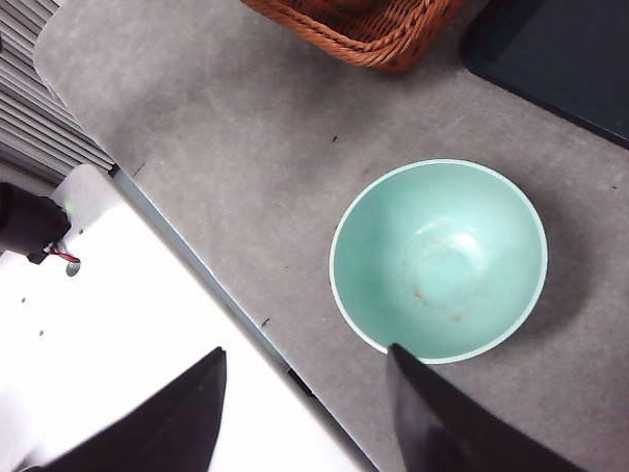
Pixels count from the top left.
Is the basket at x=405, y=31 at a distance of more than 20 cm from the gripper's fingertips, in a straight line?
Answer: yes
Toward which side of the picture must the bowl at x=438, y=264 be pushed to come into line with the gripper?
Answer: left
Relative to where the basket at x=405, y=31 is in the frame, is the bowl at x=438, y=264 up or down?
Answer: down
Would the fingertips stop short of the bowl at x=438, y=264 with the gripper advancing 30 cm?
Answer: no
